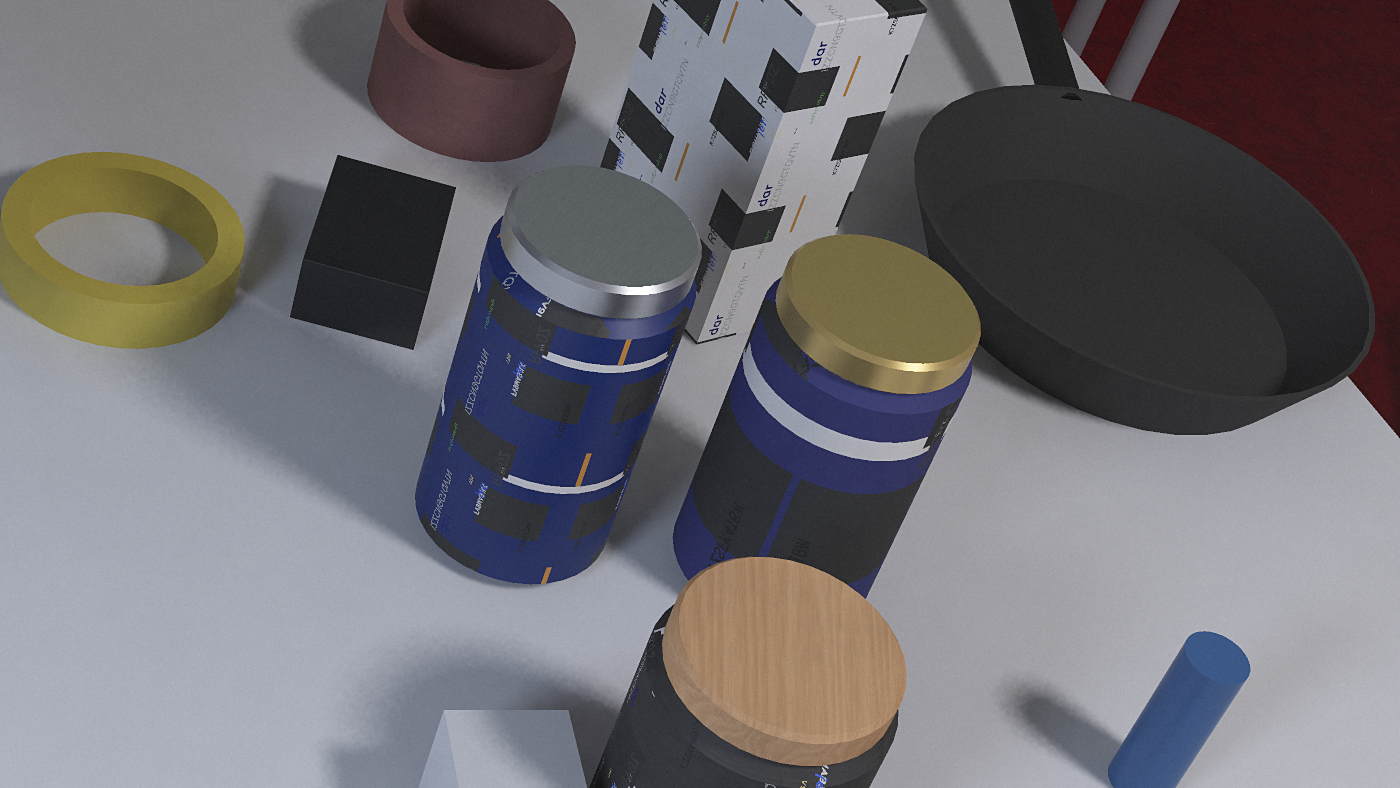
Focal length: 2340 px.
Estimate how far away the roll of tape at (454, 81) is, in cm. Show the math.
Physical size ≈ 9.4 cm
Edges: (368, 81), (565, 81)
Size in pixels = 565 − 368 = 197 px
Distance from the camera = focal length × physical size ÷ size in pixels = 2340 × 9.4 ÷ 197 = 111.7 cm
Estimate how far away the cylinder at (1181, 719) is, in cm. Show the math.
Physical size ≈ 2.6 cm
Edges: (1149, 699), (1208, 737)
Size in pixels = √((1208 − 1149)² + (737 − 699)²) = 70 px
Distance from the camera = focal length × physical size ÷ size in pixels = 2340 × 2.6 ÷ 70 = 86.9 cm
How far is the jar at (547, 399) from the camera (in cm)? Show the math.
Physical size ≈ 16.4 cm
Edges: (488, 576), (623, 173)
Size in pixels = √((623 − 488)² + (576 − 173)²) = 425 px
Distance from the camera = focal length × physical size ÷ size in pixels = 2340 × 16.4 ÷ 425 = 90.3 cm
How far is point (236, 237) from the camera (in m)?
0.975
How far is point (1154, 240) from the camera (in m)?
1.216
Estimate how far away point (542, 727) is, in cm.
79.8
